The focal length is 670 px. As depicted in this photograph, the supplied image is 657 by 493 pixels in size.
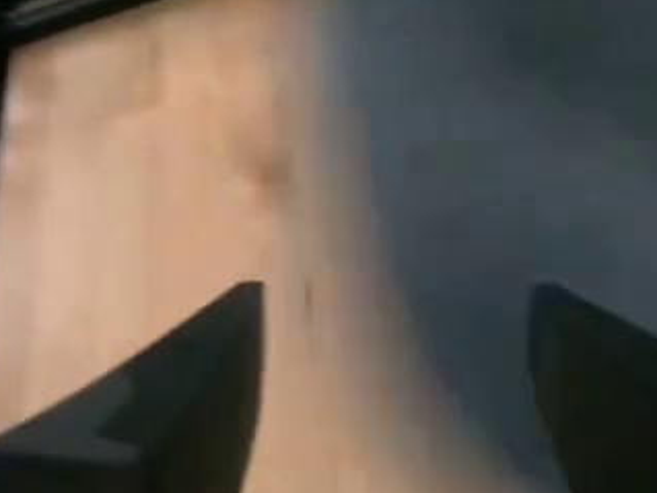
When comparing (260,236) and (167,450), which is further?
(260,236)

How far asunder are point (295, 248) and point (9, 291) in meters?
0.204

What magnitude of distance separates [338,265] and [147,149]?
0.176 m

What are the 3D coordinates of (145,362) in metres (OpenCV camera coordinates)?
(-0.021, 0.013, 0.077)

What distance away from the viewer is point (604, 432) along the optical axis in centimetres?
8.3

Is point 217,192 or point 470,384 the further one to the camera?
point 217,192

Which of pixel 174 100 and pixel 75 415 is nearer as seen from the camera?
pixel 75 415

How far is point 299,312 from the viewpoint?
1.267 feet

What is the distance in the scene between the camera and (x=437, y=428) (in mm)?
339

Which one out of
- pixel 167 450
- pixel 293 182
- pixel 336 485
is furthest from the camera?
pixel 293 182

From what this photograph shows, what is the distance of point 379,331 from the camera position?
36.8 cm

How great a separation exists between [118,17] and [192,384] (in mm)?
538

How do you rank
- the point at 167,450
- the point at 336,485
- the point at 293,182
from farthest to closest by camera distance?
the point at 293,182 > the point at 336,485 > the point at 167,450

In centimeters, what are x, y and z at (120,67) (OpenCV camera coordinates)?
(-16.2, -14.0, 51.8)

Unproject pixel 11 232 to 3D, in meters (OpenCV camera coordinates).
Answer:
(-0.225, -0.011, 0.477)

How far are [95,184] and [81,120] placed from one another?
65 mm

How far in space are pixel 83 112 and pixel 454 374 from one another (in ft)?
1.125

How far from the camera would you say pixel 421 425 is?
0.341 meters

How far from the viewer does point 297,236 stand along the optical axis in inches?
16.05

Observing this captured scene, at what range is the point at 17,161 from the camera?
1.660ft

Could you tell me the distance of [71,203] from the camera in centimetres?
47.3

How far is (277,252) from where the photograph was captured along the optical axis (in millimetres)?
407

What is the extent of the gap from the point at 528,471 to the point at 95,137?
0.369 meters
